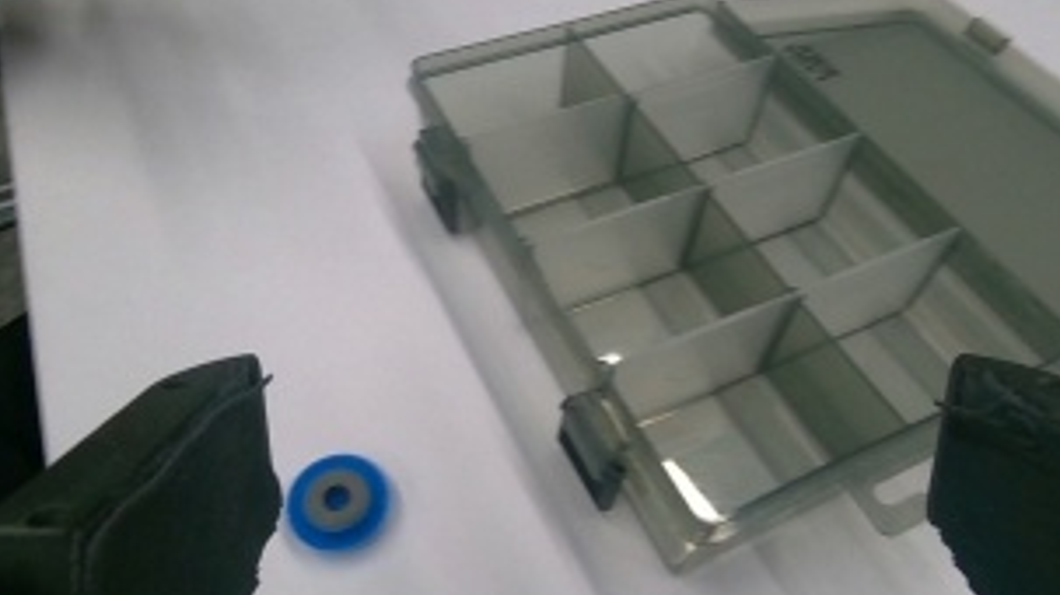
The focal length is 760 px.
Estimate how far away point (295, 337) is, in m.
0.249
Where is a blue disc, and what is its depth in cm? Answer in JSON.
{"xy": [337, 491], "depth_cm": 21.5}
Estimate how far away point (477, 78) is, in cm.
28.4
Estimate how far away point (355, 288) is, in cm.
26.2
